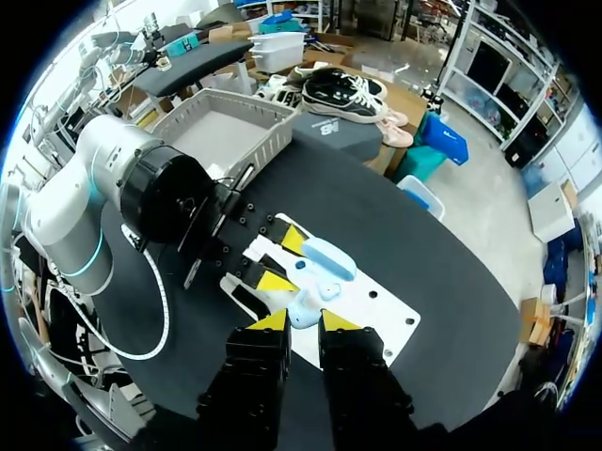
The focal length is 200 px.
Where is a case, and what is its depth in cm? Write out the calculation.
Pixel: (324, 260)
Edge pixels: (305, 241), (355, 274)
Apparent span = √((355 - 305)² + (274 - 241)²) = 60 px
True span ≈ 4.5 cm
Depth = focal length · true span / apparent span = 200 · 4.5 / 60 = 15.0 cm
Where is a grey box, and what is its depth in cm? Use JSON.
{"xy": [223, 132], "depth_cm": 42.2}
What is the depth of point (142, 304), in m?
0.284
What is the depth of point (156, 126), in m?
0.347
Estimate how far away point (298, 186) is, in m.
0.359
